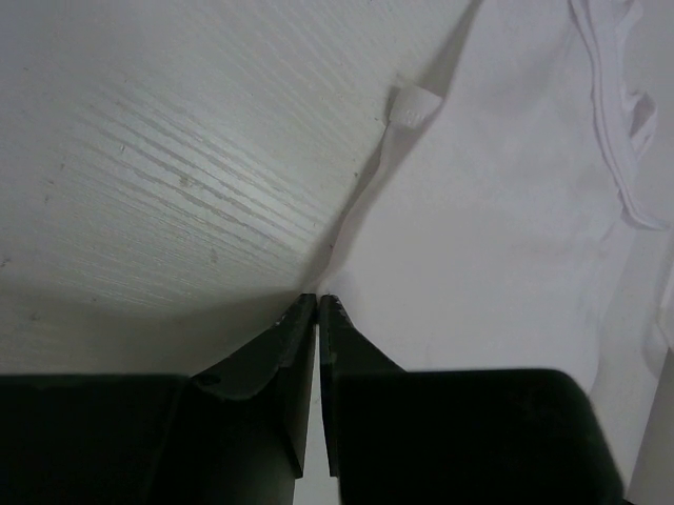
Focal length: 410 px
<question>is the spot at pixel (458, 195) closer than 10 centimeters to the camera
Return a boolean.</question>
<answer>false</answer>
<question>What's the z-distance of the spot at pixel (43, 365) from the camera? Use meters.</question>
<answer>Maybe 0.10 meters.</answer>
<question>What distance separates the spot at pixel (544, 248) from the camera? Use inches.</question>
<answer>The spot at pixel (544, 248) sits about 11 inches away.</answer>
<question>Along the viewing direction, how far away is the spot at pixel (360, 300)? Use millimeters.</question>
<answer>About 170 millimeters.</answer>
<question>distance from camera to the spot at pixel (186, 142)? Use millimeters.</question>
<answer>I'd say 115 millimeters.</answer>
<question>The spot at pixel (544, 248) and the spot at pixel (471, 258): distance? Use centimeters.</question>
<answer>I get 9 centimeters.</answer>
